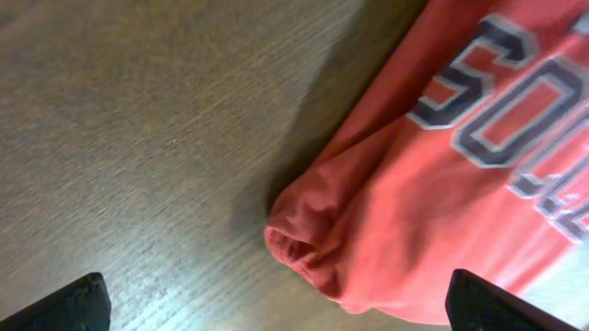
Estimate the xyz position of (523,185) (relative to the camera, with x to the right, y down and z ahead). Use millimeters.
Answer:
(102, 9, 159)

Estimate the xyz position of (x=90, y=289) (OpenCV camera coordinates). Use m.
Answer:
(-0.051, 0.031, 0.085)

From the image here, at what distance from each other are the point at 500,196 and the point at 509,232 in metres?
0.029

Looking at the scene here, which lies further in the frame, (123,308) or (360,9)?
(123,308)

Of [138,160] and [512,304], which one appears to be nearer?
[512,304]

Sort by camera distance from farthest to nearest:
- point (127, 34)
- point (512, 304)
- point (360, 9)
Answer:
1. point (360, 9)
2. point (127, 34)
3. point (512, 304)

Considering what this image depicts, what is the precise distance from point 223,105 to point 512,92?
11.7 centimetres

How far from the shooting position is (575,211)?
0.184 m

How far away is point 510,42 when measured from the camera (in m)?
0.135

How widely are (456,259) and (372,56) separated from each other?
0.346 ft

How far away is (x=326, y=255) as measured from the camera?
17.1 centimetres

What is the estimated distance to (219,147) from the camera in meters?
0.162

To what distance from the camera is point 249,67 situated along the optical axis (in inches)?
5.90

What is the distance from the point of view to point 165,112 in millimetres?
148

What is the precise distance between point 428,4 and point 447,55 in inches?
0.96

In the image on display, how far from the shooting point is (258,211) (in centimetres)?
18.5

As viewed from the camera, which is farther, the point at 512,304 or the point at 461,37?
the point at 461,37

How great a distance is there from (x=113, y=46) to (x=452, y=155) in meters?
0.144

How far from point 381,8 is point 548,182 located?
11.0 centimetres

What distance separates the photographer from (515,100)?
13.9 cm

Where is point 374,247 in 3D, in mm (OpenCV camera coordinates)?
(36, 38, 161)

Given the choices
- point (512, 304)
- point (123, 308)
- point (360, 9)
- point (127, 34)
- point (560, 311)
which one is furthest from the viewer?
point (560, 311)

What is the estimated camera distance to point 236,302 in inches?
8.27
